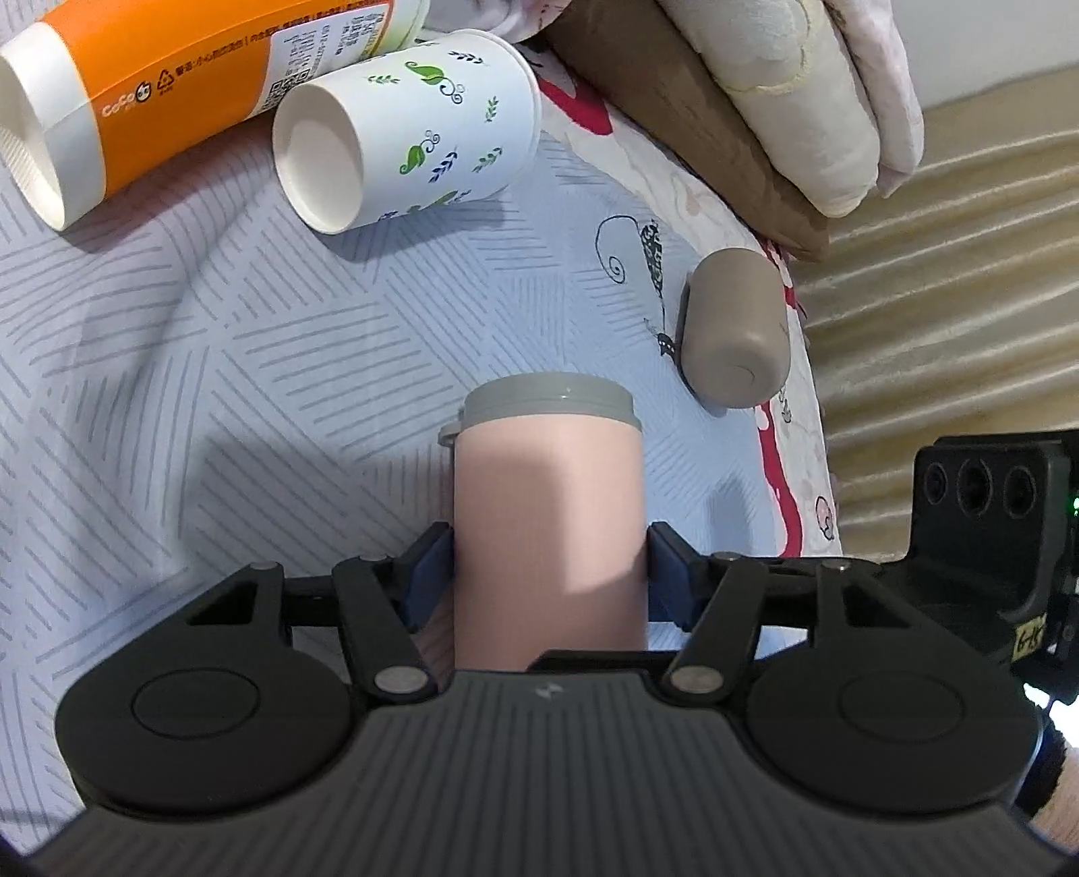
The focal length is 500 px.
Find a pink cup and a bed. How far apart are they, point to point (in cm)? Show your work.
Pink cup: pixel (547, 527), depth ≈ 12.8 cm
Bed: pixel (203, 378), depth ≈ 11.4 cm
Difference across the image ≈ 10.2 cm
Depth difference = 12.8 - 11.4 = 1.4 cm
Total distance = √(difference across the image² + depth difference²) = √(10.2² + 1.4²) = 10.3 cm
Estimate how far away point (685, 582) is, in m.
0.110
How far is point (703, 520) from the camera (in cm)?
31.3
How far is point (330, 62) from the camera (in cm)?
11.8
